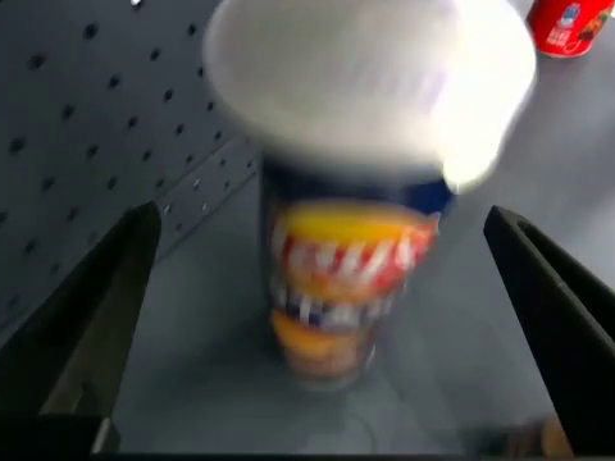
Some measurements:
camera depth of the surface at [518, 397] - 23.6 centimetres.
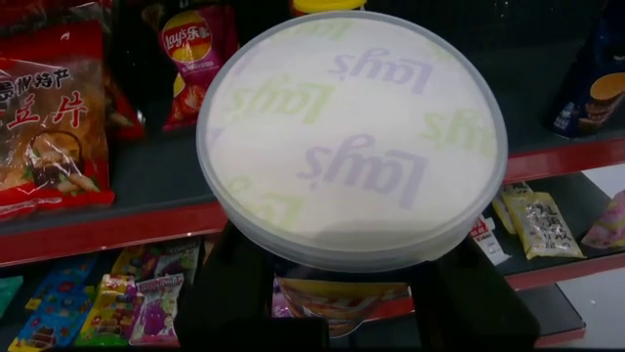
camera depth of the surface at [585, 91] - 41.4 centimetres.
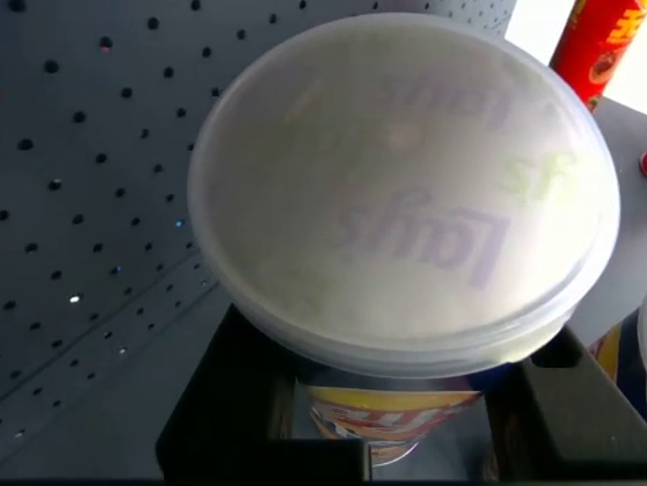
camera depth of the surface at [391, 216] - 6.6 centimetres.
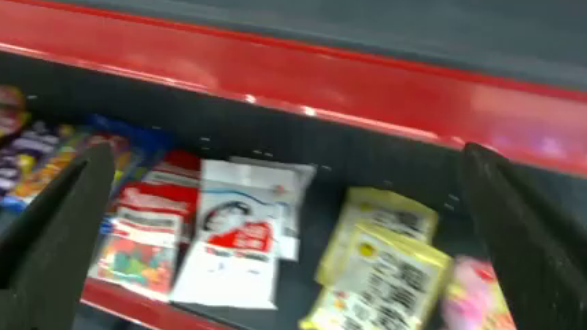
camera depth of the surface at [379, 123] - 26.4 centimetres.
